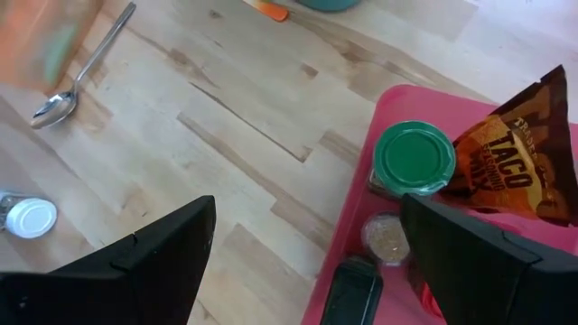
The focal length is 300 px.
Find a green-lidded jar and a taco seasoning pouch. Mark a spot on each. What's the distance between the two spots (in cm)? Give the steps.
Green-lidded jar: pixel (414, 158), depth ≈ 16.7 cm
Taco seasoning pouch: pixel (518, 162), depth ≈ 17.5 cm
Offset in the image plane ≈ 6.7 cm
Depth offset = 17.5 − 16.7 = 0.8 cm
Straight-line distance = √(offset in the image plane² + depth offset²) = √(6.7² + 0.8²) = 6.7 cm
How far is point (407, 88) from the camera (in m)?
0.280
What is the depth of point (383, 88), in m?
0.286
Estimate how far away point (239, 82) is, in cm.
32.8
